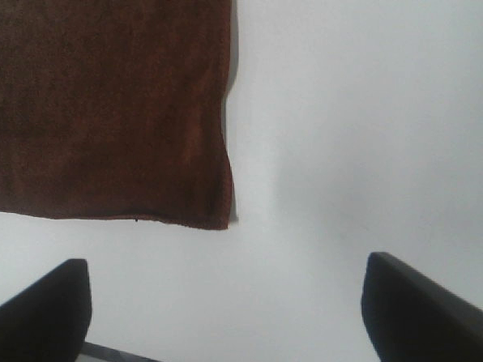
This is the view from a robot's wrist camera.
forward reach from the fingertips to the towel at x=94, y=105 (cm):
14.1
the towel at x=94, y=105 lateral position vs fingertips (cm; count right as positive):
-7.4
